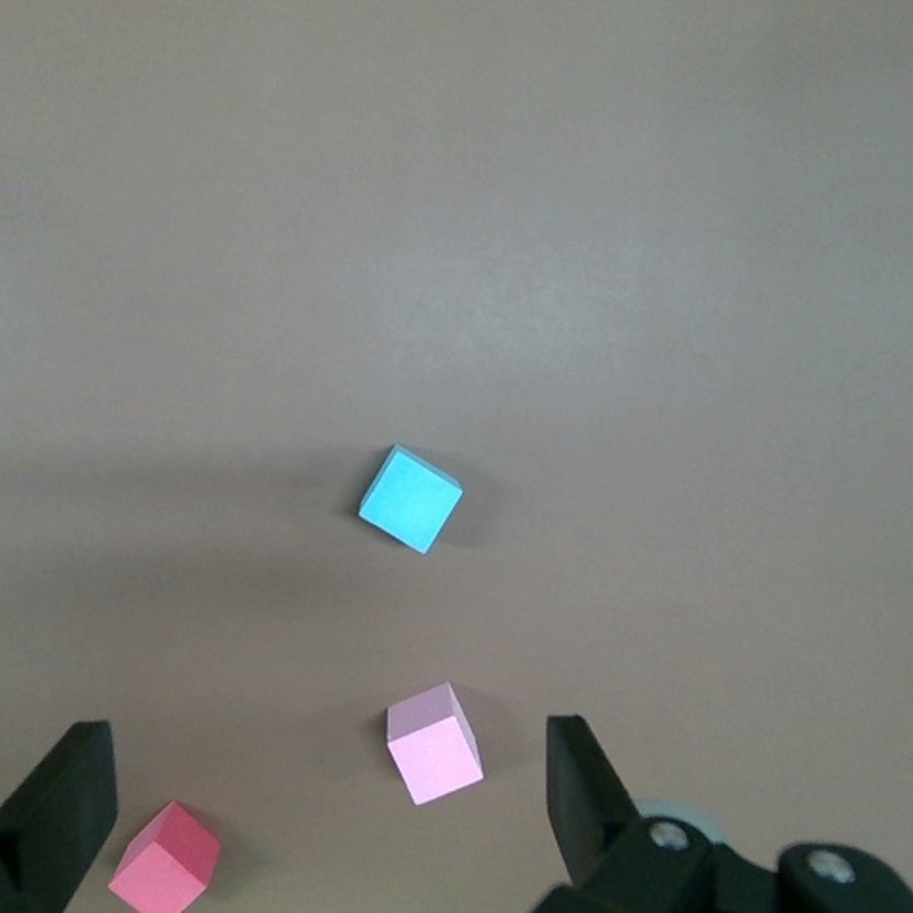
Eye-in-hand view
Q: how much to nudge the hand left or right for the teal-blue foam cube at (407, 503)
A: Right by 35 mm
Q: Robot self-check: advance 200 mm in gripper direction; still short of the teal-blue foam cube at (407, 503)? Reply YES or NO.
A: YES
